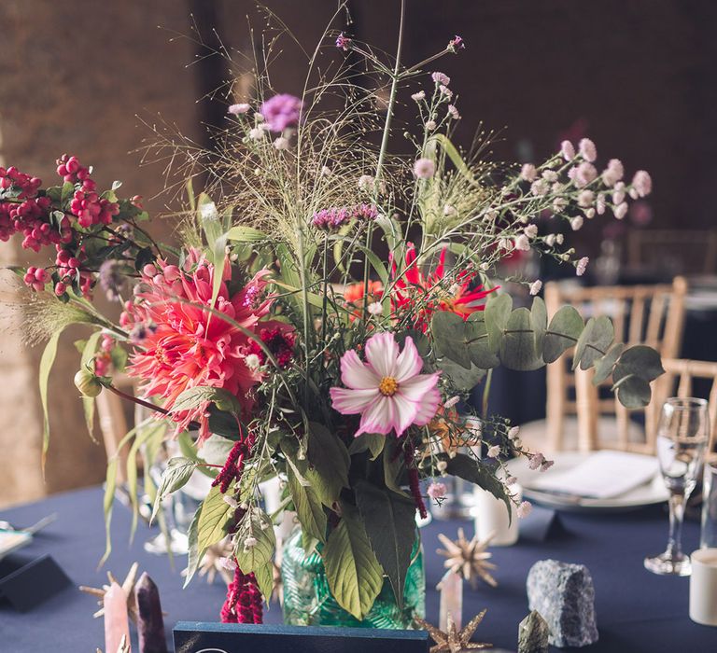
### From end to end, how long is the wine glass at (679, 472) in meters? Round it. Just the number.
0.2

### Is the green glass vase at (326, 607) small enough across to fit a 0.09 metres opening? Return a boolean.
false

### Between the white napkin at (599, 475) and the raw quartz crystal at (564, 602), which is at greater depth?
white napkin

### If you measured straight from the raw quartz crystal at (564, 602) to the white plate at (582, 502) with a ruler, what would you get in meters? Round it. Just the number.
0.3

